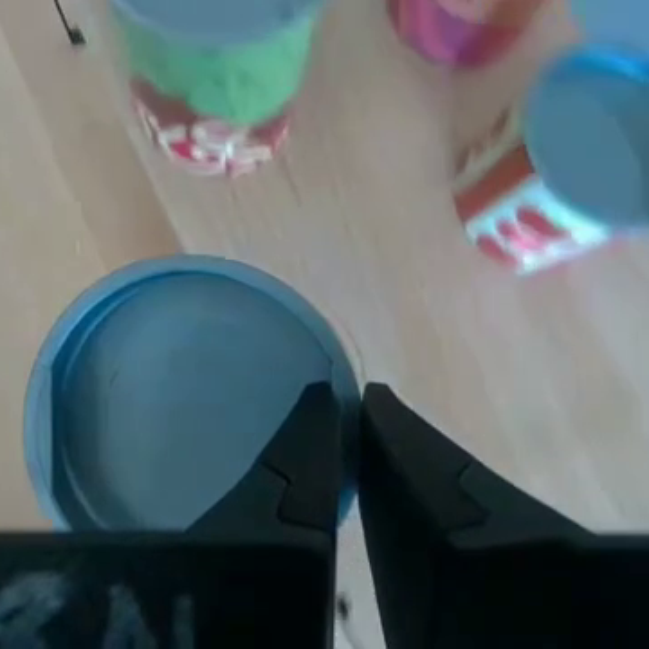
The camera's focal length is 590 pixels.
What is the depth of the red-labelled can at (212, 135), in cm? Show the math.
Actual size ≈ 5.2 cm
Edge pixels: (139, 120), (276, 149)
Size in the image = sqrt((276 - 139)^2 + (149 - 120)^2) = 140 px
Depth = focal length * actual size / size in the image = 590 * 5.2 / 140 = 21.9 cm
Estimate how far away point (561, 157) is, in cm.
18.4
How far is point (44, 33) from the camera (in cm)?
38.4
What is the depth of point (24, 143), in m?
0.37
